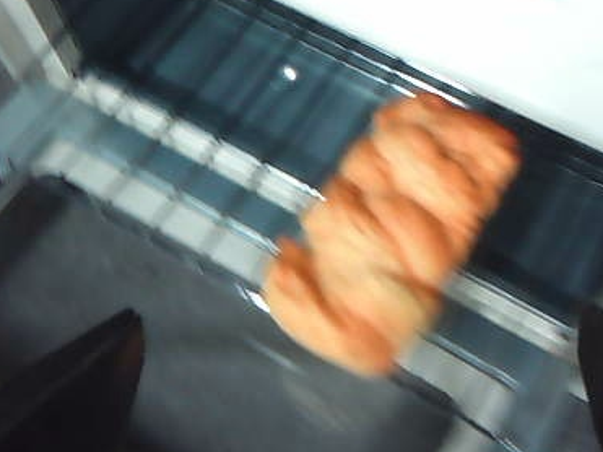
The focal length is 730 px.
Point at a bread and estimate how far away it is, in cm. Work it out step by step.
Pixel: (407, 202)
Edges: (317, 351), (453, 105)
Span in the image = √((453 - 317)² + (351 - 105)²) = 281 px
True span ≈ 9.3 cm
Distance = focal length · true span / span in the image = 730 · 9.3 / 281 = 24.2 cm
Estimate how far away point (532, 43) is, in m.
0.163
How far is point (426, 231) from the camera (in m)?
0.235
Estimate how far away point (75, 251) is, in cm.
35.2
